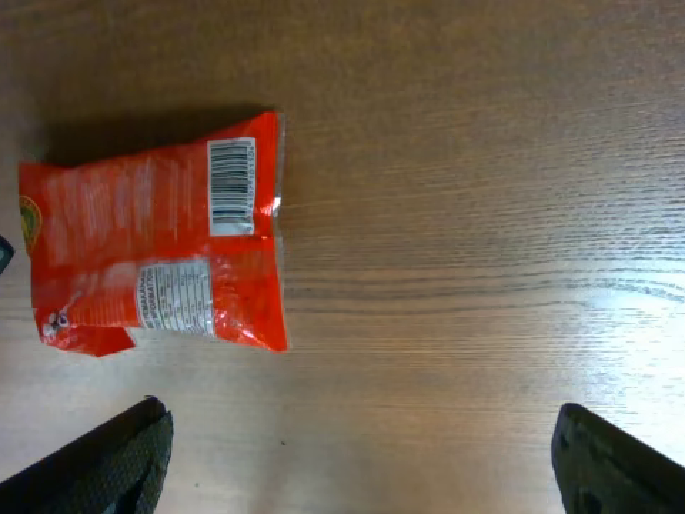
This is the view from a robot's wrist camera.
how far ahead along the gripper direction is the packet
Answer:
5.3 in
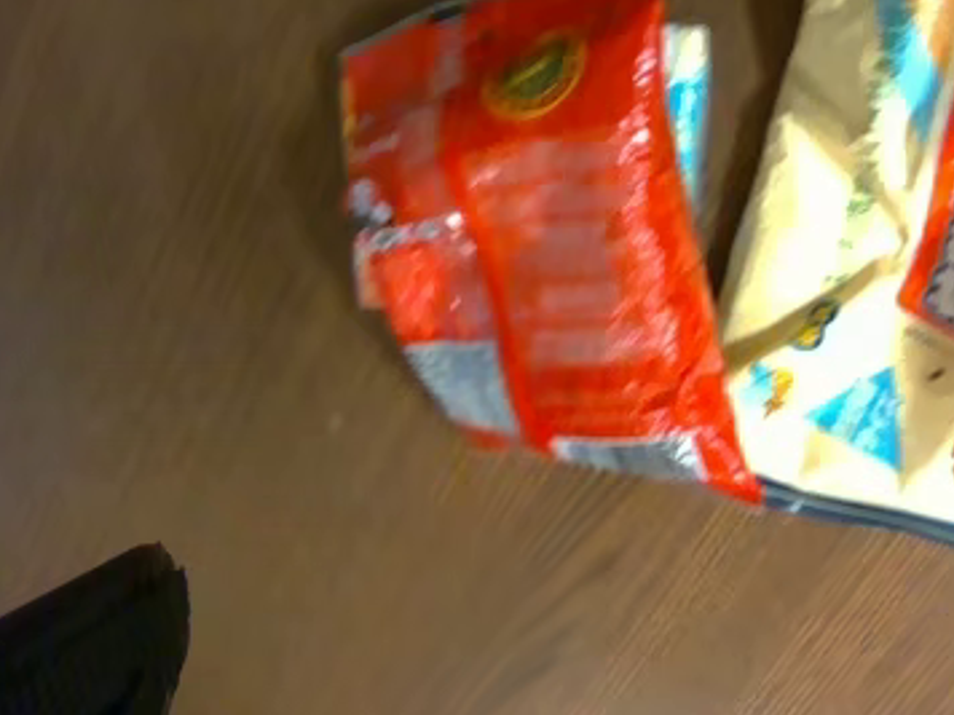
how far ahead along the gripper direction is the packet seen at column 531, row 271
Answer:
5.8 in
